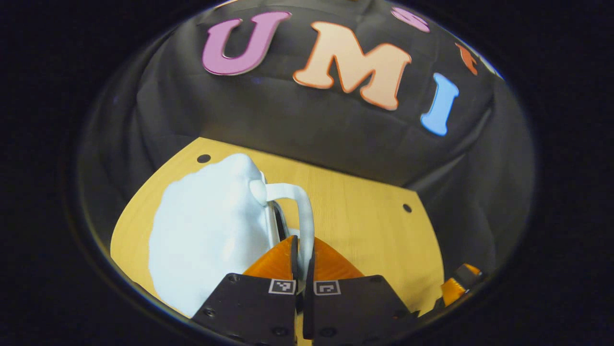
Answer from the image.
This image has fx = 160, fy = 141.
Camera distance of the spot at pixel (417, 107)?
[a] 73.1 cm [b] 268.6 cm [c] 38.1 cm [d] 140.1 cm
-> [c]
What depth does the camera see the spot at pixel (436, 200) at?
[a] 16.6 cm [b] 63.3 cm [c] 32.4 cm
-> [b]
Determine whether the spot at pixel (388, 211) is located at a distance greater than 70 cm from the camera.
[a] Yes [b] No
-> [b]
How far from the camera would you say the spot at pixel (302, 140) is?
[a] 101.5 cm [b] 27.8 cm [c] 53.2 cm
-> [c]
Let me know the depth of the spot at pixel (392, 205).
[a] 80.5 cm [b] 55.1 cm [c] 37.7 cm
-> [b]
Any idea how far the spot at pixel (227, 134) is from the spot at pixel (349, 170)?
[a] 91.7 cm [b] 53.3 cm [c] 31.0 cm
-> [b]
